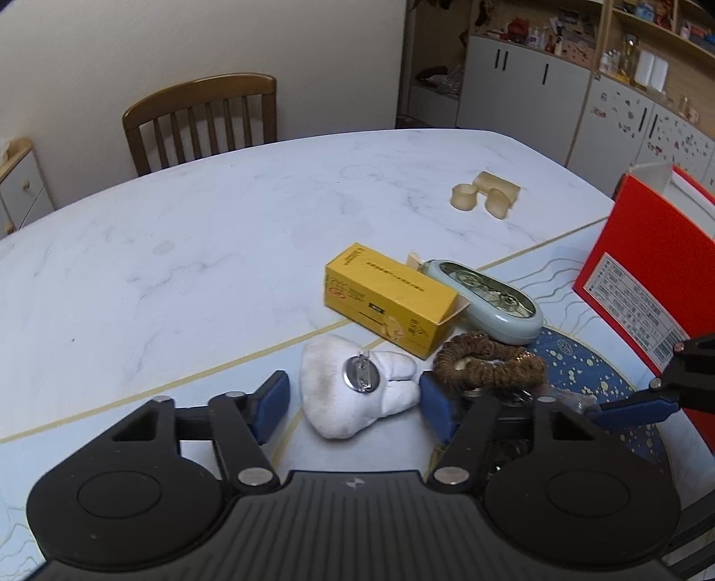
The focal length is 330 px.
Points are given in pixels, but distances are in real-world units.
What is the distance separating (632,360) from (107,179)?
123.0 cm

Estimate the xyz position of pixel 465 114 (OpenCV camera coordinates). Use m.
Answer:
(0.858, -1.418, 2.213)

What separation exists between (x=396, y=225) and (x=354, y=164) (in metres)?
0.12

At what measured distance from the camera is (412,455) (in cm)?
14.6

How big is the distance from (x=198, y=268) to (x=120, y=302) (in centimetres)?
6.6

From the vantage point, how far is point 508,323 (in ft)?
0.57

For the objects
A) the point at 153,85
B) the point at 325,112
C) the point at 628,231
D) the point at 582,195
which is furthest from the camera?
the point at 325,112

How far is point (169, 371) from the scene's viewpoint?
0.17 m

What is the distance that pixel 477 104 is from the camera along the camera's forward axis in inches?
81.90

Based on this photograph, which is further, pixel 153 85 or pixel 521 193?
pixel 153 85

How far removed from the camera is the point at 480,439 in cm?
7.5

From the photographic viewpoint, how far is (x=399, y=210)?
29.3 cm

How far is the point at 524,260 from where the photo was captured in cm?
25.6

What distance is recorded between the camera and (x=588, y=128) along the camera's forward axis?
1.41 m

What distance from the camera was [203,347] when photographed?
0.18m

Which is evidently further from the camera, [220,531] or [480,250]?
[480,250]

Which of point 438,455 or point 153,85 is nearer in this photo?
point 438,455

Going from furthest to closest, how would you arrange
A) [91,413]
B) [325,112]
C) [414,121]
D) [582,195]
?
[414,121] → [325,112] → [582,195] → [91,413]

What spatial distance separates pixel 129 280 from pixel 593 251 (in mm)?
355

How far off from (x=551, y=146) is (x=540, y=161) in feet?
5.75

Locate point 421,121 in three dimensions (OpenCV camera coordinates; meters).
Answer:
(0.599, -1.576, 2.674)

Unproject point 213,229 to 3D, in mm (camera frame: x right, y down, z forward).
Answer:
(-120, -58, 262)

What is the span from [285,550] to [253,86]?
1022mm
